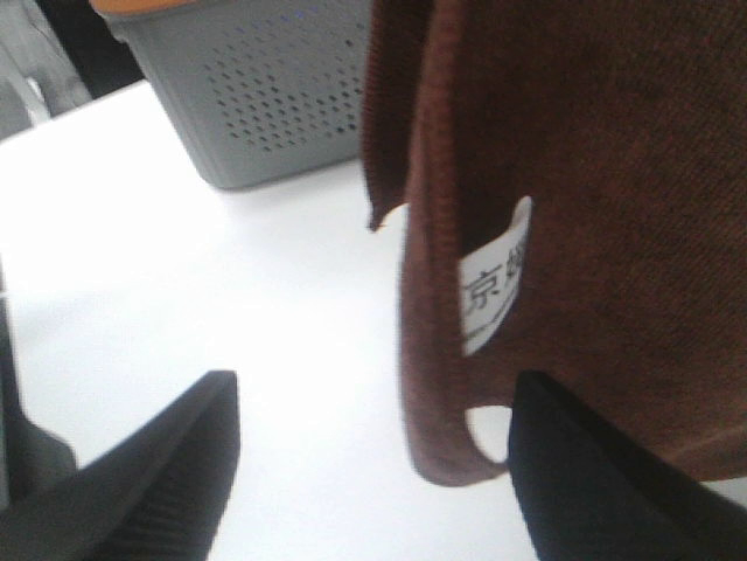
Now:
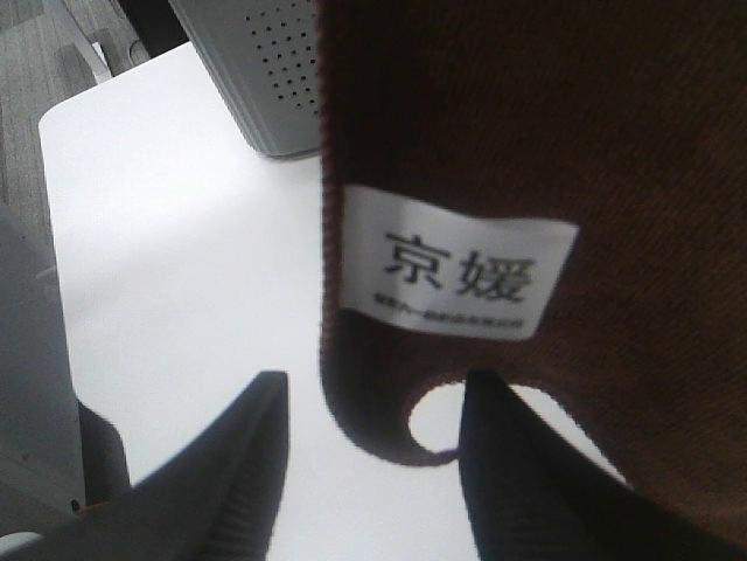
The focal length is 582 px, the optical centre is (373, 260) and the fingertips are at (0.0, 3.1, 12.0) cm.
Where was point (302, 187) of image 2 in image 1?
[255, 215]
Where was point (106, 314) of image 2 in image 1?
[57, 338]
